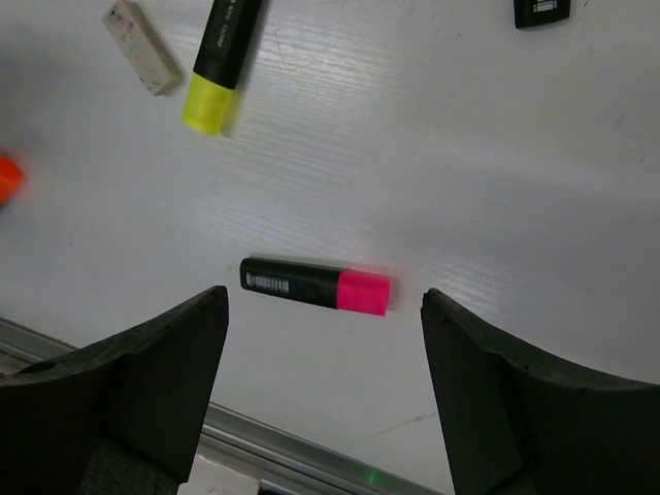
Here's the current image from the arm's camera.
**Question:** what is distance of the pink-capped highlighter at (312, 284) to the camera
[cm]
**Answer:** I'd estimate 26.8 cm.

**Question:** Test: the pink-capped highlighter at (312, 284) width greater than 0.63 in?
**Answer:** yes

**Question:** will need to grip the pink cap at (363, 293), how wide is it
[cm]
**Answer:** Somewhere near 3.3 cm.

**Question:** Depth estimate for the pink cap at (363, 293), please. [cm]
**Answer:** That's 26.0 cm.

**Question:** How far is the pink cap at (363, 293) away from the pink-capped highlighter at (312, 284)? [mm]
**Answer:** Close to 34 mm.

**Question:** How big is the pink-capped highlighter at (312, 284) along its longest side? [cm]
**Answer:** 10.4 cm.

